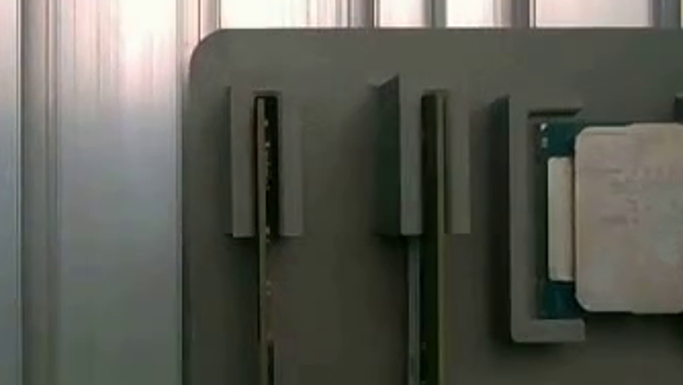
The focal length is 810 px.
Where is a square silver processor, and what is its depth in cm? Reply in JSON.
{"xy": [663, 191], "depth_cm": 18.3}
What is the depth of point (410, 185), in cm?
17.4
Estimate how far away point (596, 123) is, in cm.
18.5
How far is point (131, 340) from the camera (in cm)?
20.0
